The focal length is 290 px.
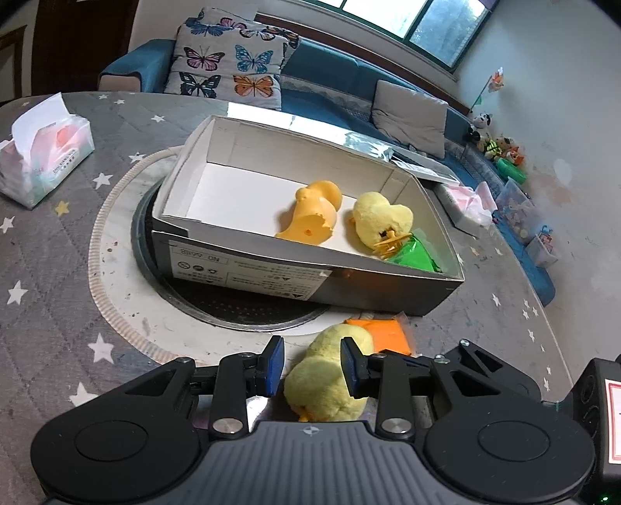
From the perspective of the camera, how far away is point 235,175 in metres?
0.332

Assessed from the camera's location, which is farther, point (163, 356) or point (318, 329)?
point (318, 329)

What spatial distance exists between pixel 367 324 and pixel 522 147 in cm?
240.5

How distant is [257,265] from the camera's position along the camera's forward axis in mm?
199

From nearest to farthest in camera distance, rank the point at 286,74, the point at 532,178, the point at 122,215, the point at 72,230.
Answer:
the point at 72,230, the point at 122,215, the point at 286,74, the point at 532,178

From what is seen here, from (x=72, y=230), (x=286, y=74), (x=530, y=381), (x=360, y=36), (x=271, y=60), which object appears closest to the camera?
(x=530, y=381)

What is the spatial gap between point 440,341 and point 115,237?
1.159 feet

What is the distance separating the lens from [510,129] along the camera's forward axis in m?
1.751

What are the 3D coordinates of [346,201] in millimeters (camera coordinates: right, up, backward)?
(45, 97, -380)

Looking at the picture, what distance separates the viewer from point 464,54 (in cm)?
204.9

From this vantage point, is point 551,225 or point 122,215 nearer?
point 122,215

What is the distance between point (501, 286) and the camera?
439mm

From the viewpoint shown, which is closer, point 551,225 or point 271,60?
point 271,60

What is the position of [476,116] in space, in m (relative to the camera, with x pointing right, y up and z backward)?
(1.506, 1.443, -2.048)

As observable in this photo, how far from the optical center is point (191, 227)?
17.7cm

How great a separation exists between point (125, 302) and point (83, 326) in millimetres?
43

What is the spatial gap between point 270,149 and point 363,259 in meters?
0.200

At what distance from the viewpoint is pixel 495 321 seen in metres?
0.367

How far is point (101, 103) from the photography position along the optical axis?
0.334 metres

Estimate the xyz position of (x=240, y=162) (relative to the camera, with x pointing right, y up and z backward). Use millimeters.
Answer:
(-90, 139, -335)

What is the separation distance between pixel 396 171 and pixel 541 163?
6.949ft

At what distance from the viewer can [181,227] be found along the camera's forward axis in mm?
175

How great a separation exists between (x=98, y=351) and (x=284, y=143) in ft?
0.964
